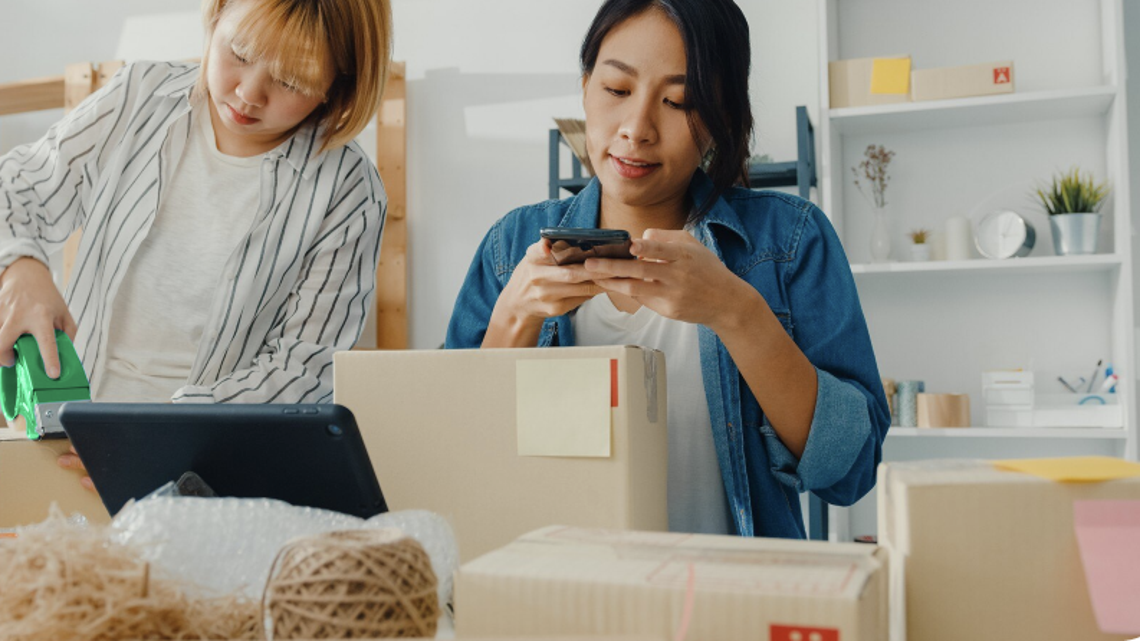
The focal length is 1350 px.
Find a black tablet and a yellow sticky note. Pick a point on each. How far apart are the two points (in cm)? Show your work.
Black tablet: pixel (227, 453), depth ≈ 103.3 cm
Yellow sticky note: pixel (565, 407), depth ≈ 105.7 cm
Offset in the image plane ≈ 26.3 cm
Depth offset = 105.7 - 103.3 = 2.4 cm
Total distance = √(offset in the image plane² + depth offset²) = √(26.3² + 2.4²) = 26.4 cm
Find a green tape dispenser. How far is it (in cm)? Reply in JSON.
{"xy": [40, 388], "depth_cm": 129.0}
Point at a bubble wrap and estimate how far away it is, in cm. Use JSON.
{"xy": [253, 539], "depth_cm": 93.8}
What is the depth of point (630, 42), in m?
1.397
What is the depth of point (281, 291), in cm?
158.7
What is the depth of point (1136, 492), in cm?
84.6
